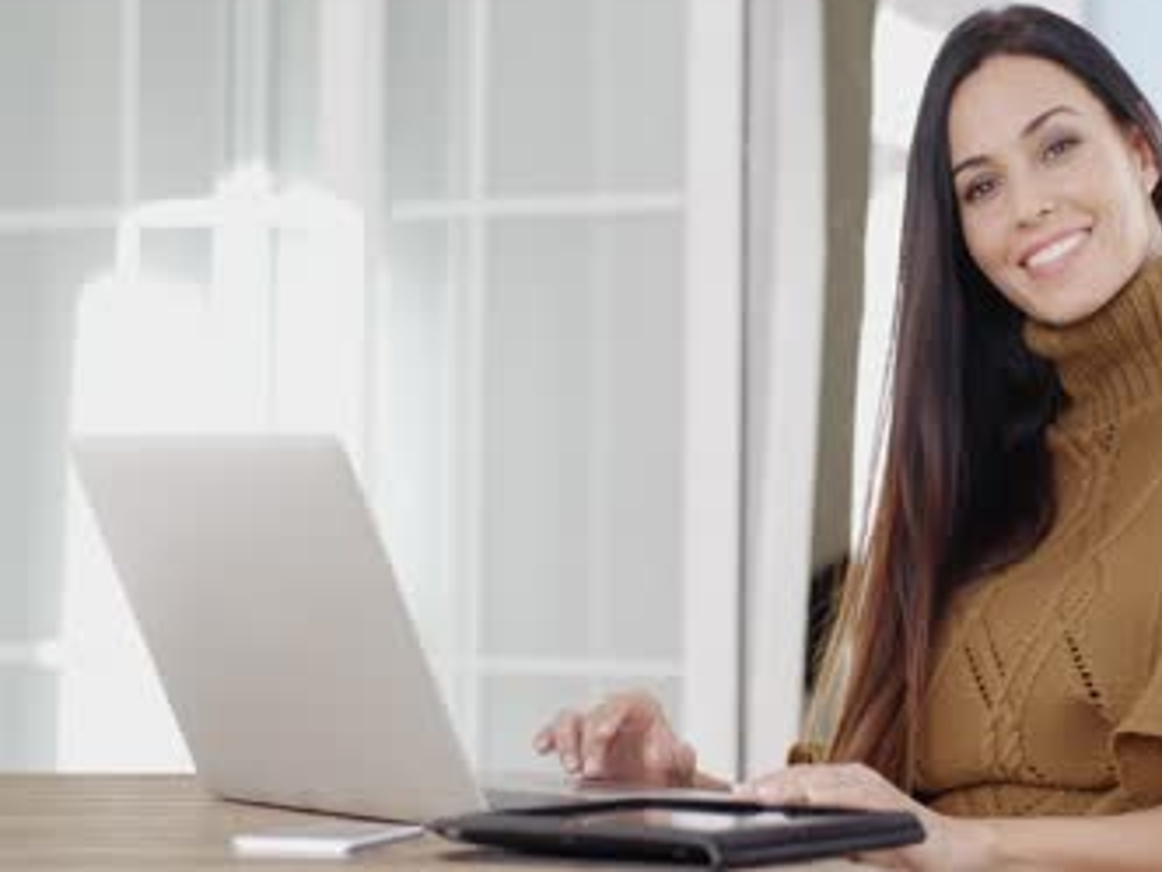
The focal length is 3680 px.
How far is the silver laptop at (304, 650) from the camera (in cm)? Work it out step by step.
Edges: (73, 447), (487, 801)
True size: about 27.2 cm
Size in pixels = sqrt((487 - 73)^2 + (801 - 447)^2) = 545 px
Distance from the camera = focal length * true size / size in pixels = 3680 * 27.2 / 545 = 183.7 cm
